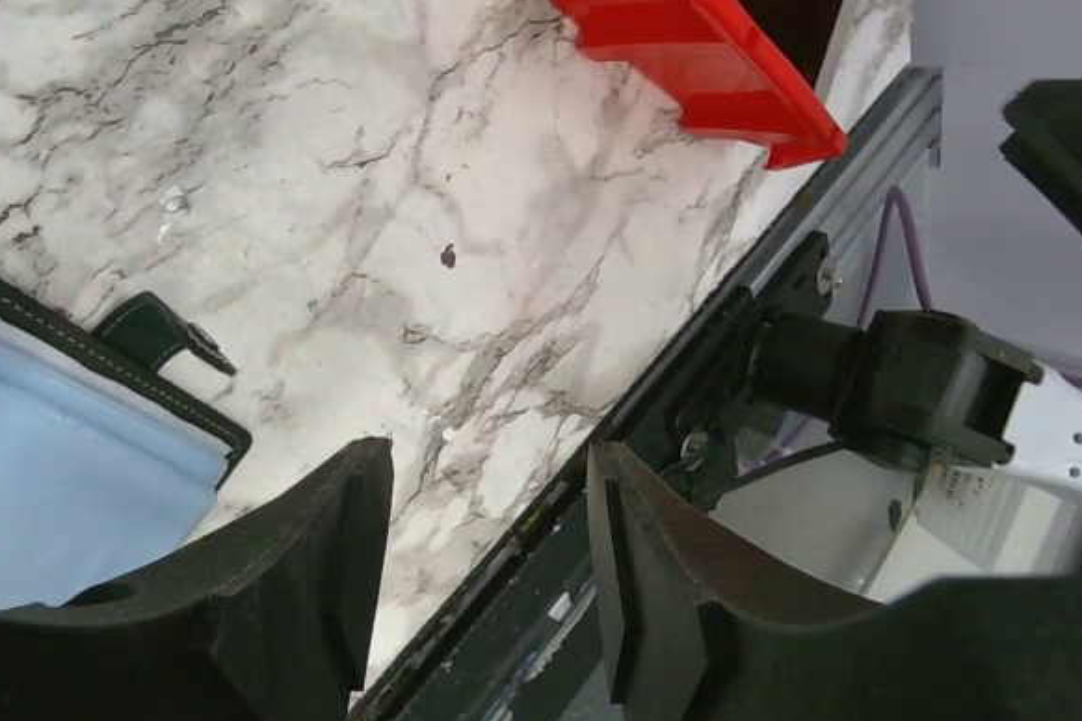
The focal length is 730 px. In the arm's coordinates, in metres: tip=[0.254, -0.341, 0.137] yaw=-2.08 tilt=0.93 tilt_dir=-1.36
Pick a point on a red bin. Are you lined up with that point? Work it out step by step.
Red bin: at (720, 2)
Where the gripper would land, going straight down: (226, 342)
Offset right in the picture ≈ 0.138 m
Offset up in the picture ≈ 0.102 m
Picture right, in the arm's axes = (cos(yaw), sin(yaw)) = (cos(-2.08), sin(-2.08)) = (-0.487, -0.873)
Picture up, in the arm's axes = (-sin(yaw), cos(yaw)) = (0.873, -0.487)
Move = offset right × picture right + offset up × picture up = 0.138 × (-0.487, -0.873) + 0.102 × (0.873, -0.487) = (0.022, -0.170) m
New position = tip + move = (0.254, -0.341) + (0.022, -0.170) = (0.276, -0.511) m
Length of the move = √(0.022² + (-0.170)²) = 0.171 m
Lined up (within 0.02 m)? 0.171 ≥ 0.02, so no
